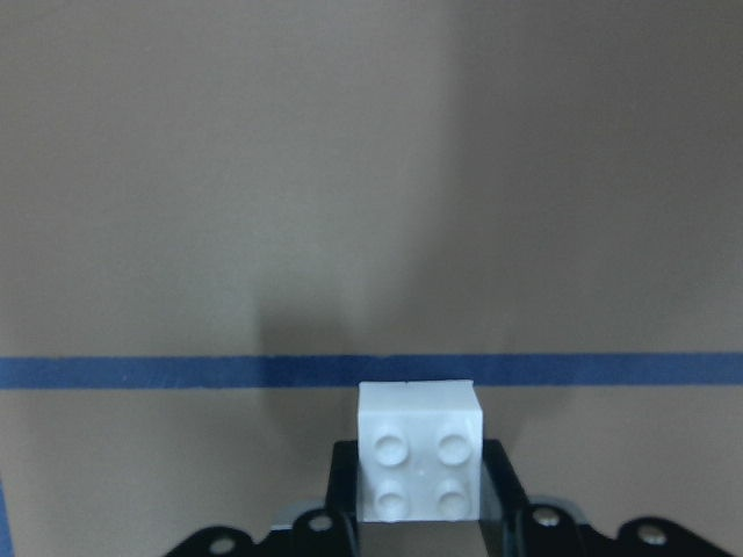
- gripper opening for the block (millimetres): 32
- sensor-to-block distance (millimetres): 140
